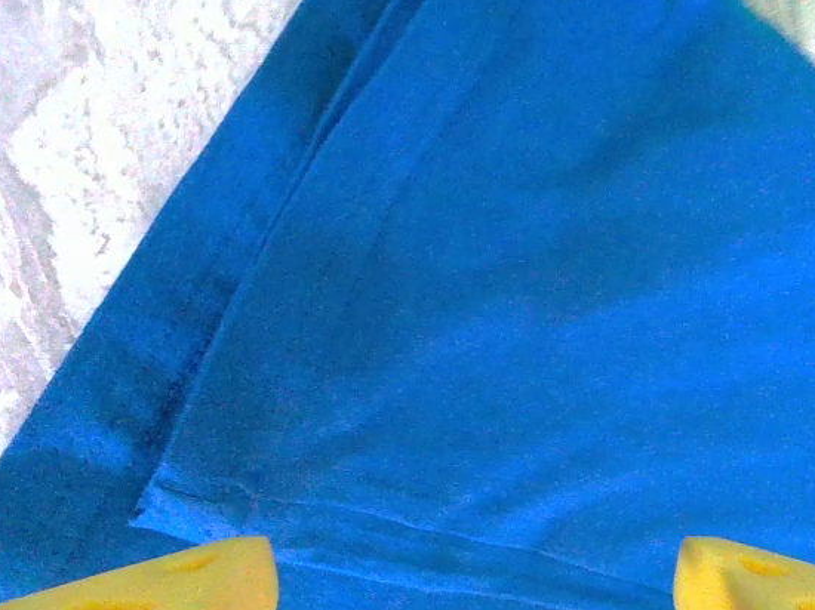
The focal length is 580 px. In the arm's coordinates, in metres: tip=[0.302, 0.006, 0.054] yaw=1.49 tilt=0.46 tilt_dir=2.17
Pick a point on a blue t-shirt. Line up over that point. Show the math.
Blue t-shirt: at (549, 292)
Spot straight below the gripper: (413, 486)
Error right in the picture: about 0.033 m
Error up in the picture: about 0.042 m
Picture right, in the arm's axes = (cos(yaw), sin(yaw)) = (cos(1.49), sin(1.49)) = (0.081, 0.997)
Picture up, in the arm's axes = (-sin(yaw), cos(yaw)) = (-0.997, 0.081)
Move = error right * picture right + error up * picture up = 0.033 * (0.081, 0.997) + 0.042 * (-0.997, 0.081) = (-0.039, 0.036) m
Goal = tip + move = (0.302, 0.006) + (-0.039, 0.036) = (0.263, 0.042) m
Distance to move = sqrt((-0.039)^2 + 0.036^2) = 0.053 m
Lined up before the move (within 0.02 m)? 0.053 >= 0.02, so no
